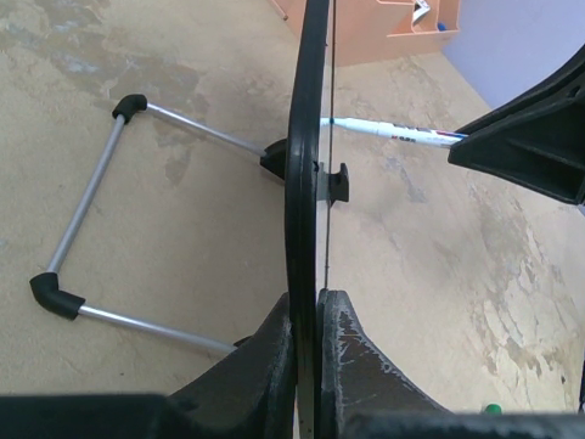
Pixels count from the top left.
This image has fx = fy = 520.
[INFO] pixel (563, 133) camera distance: 277 mm
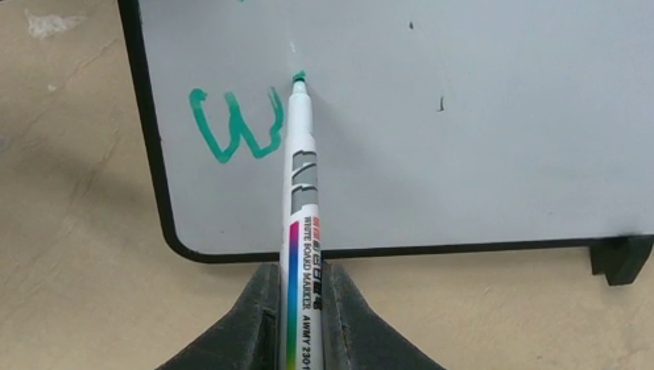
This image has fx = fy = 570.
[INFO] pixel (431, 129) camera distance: 222 mm
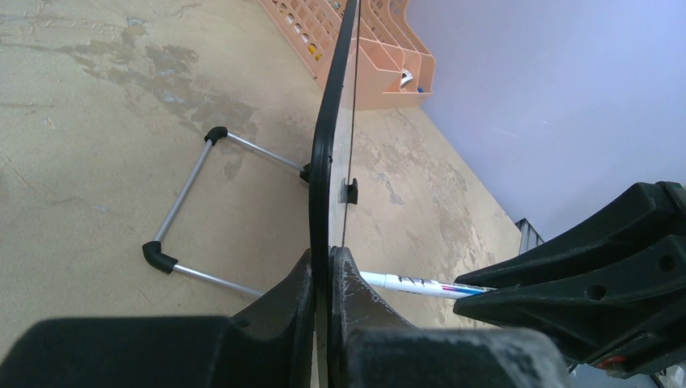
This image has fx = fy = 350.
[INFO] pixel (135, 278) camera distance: 224 mm
